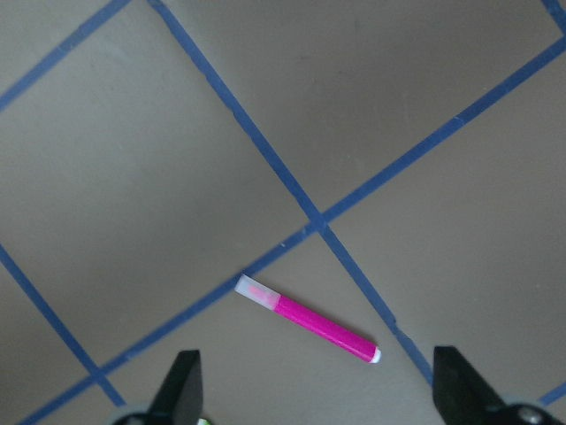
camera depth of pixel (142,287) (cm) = 36
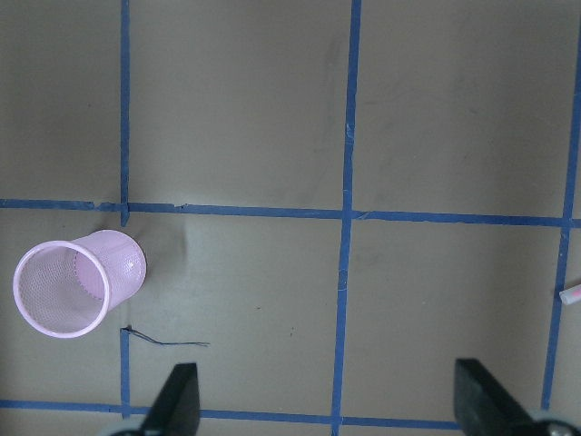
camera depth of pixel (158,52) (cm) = 45
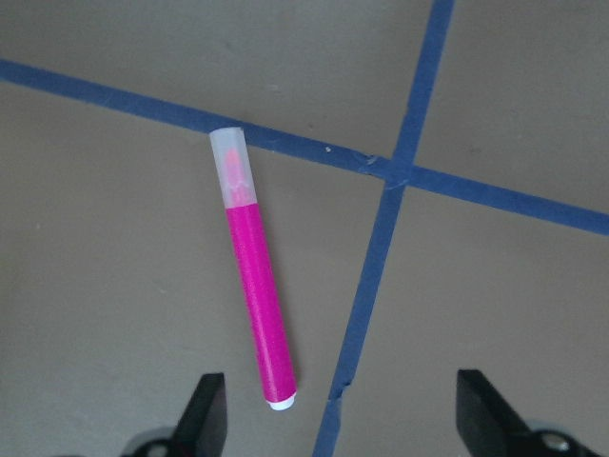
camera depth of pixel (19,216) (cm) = 21
